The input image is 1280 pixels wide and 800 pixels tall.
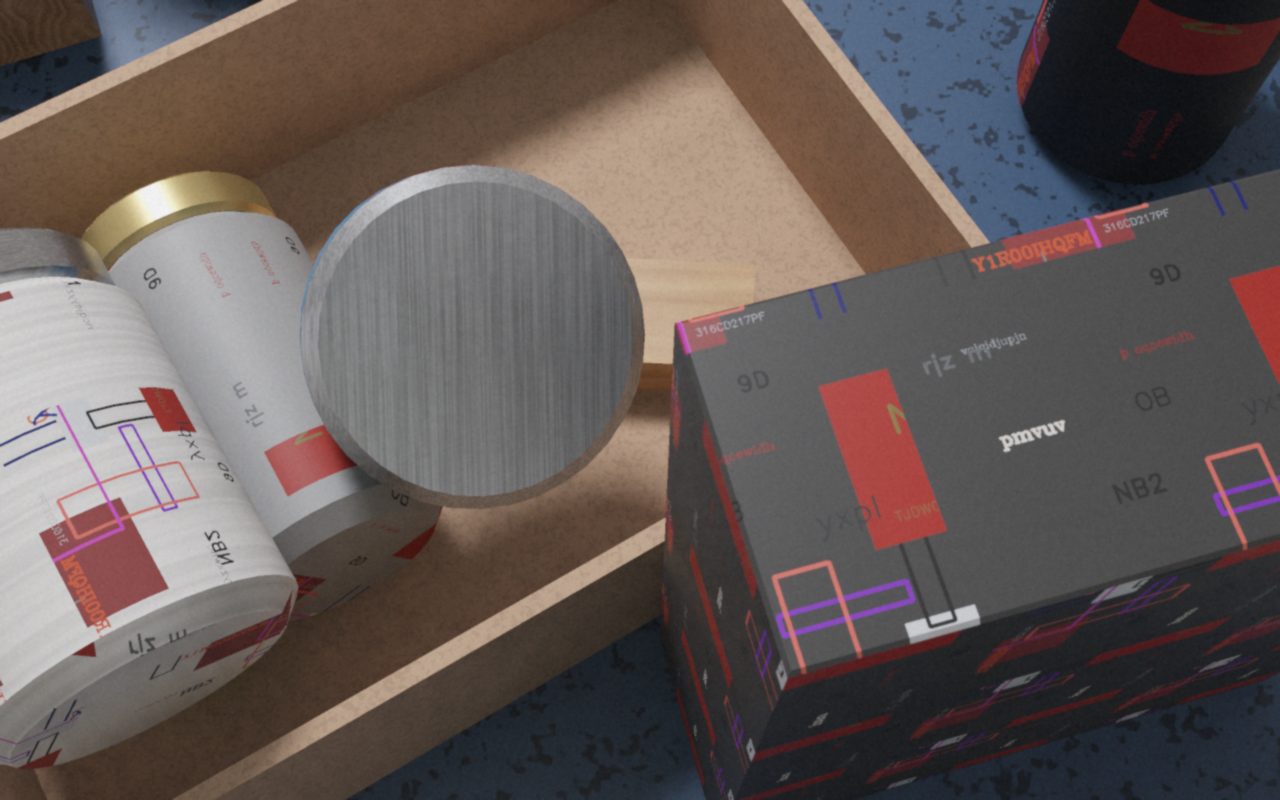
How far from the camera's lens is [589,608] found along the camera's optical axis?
38.9 cm

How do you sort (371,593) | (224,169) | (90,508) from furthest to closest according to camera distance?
(224,169) > (371,593) > (90,508)

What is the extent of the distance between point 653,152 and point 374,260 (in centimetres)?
16.5

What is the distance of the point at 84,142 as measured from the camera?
43.6cm

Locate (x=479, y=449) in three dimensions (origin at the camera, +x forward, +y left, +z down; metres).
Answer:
(0.367, 0.039, 0.012)

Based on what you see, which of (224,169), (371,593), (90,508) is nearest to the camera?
(90,508)

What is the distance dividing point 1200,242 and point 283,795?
0.262 meters

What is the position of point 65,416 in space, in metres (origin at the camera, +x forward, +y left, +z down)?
(0.329, 0.127, 0.004)

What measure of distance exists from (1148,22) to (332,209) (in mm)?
258

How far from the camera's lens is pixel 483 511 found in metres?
0.451

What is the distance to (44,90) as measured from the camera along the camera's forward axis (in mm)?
512

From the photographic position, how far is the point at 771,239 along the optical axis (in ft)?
1.594

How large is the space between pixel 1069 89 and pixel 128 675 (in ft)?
1.062

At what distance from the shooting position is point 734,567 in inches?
9.42

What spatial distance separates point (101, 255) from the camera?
419mm

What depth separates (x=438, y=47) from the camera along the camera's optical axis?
0.489m

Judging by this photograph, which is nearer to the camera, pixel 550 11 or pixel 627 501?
pixel 627 501

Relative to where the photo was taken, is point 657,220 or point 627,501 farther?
point 657,220

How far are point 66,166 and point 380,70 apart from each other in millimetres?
102

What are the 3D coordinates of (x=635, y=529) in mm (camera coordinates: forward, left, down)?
(449, 1, 39)

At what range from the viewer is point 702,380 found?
23.1cm

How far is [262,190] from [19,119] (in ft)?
0.293
